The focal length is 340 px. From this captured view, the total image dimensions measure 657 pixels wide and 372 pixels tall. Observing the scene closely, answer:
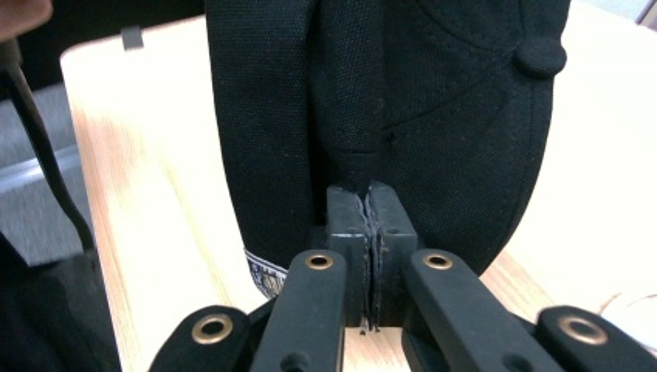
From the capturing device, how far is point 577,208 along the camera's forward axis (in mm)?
223

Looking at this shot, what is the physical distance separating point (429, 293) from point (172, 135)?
0.857 feet

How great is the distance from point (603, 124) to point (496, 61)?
24.6 centimetres

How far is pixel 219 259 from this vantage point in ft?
0.66

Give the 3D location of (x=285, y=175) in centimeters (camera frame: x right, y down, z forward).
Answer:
(-1.2, -0.3, 9.6)

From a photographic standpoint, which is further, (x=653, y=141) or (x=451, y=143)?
(x=653, y=141)

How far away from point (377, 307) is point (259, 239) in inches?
1.87

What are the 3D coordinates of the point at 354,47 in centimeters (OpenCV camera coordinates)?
(0.7, -3.5, 8.5)

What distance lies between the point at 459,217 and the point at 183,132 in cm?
23.3

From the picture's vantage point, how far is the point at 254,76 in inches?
3.45

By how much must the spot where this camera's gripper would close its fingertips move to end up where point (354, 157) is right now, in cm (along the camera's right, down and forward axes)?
(-0.1, -1.7, -1.7)

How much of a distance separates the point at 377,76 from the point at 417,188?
0.04 metres

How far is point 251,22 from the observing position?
83 mm

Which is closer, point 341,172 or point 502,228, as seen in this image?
point 341,172

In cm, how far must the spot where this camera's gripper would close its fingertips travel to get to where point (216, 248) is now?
12.3

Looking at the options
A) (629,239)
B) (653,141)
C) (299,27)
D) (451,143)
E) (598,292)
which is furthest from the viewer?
(653,141)

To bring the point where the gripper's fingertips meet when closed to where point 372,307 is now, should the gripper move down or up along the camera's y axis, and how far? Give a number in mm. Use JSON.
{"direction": "down", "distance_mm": 22}

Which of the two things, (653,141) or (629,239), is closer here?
(629,239)

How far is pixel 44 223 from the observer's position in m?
1.03

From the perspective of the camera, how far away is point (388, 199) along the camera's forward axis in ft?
0.30

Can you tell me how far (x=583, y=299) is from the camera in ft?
0.60

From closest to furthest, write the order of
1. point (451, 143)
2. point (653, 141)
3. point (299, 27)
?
point (299, 27) → point (451, 143) → point (653, 141)

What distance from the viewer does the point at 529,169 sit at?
0.12 meters

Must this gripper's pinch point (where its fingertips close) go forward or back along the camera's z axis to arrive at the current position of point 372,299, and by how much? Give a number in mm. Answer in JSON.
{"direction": "back", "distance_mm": 28}

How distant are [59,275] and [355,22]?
12.96 inches

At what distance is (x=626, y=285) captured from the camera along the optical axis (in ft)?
0.62

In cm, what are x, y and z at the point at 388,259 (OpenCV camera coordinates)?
(1.4, 1.7, 7.8)
